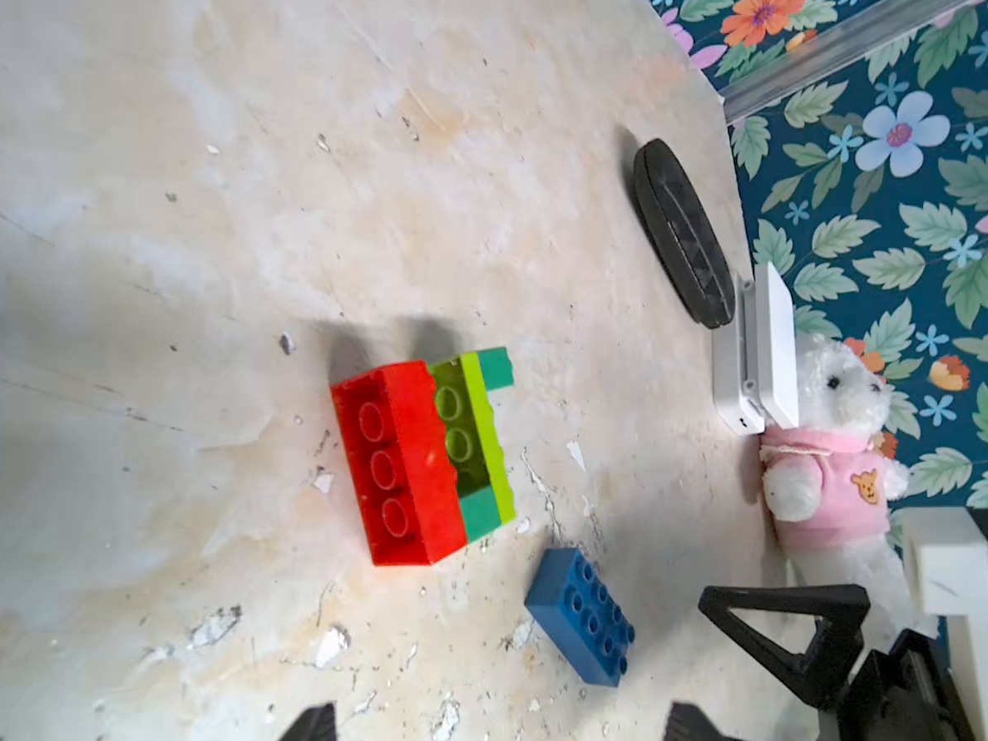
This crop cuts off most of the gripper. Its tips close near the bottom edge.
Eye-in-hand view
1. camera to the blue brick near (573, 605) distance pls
~25.0 cm
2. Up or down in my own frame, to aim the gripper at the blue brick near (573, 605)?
Down
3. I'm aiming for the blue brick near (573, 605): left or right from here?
Right
